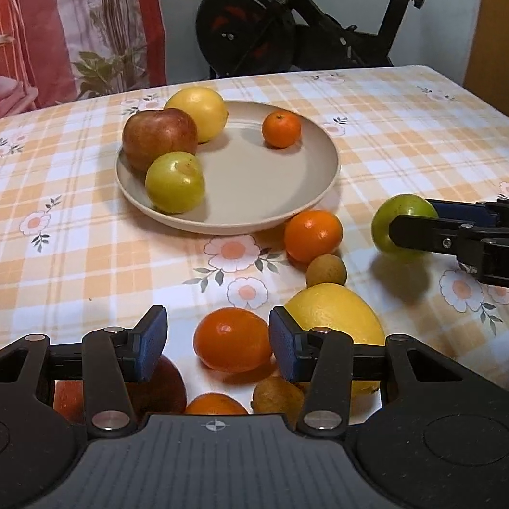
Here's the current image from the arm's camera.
Splitting the photo down the middle, which half would be wrong to throw away if the red apple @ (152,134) is needed, left or right? Return JSON. Answer: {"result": "left"}
A sideways reach starts at the orange @ (315,232) and ends at the red apple. Which image direction is that, right or left? Return JSON. Answer: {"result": "left"}
With scissors working up from the picture's bottom, which of the red apple or the orange @ (315,232) do they reach first? Return JSON. Answer: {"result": "the orange"}
